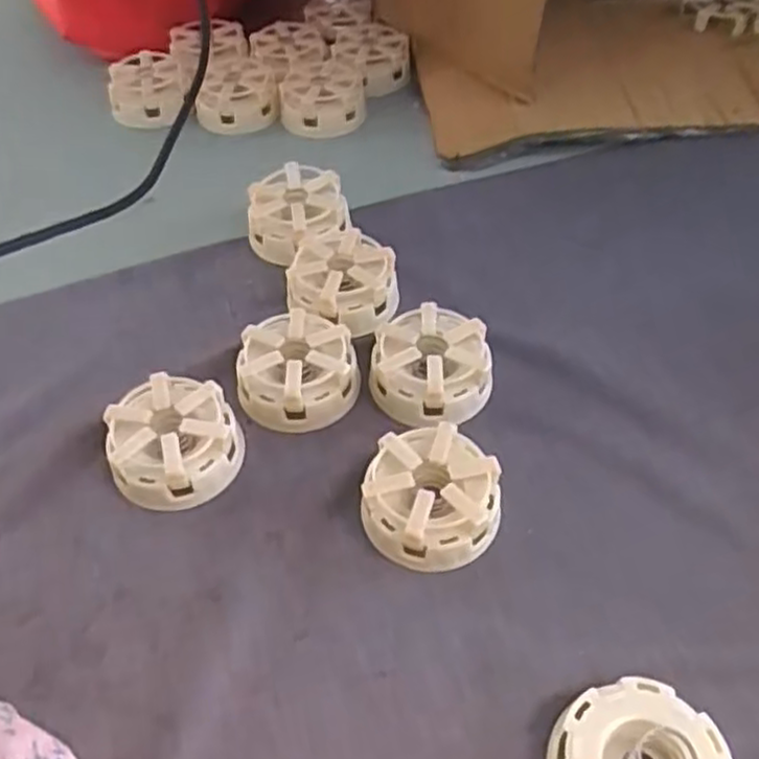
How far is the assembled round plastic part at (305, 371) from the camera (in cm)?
41.9
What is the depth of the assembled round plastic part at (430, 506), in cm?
36.6
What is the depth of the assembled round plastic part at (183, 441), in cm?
38.7
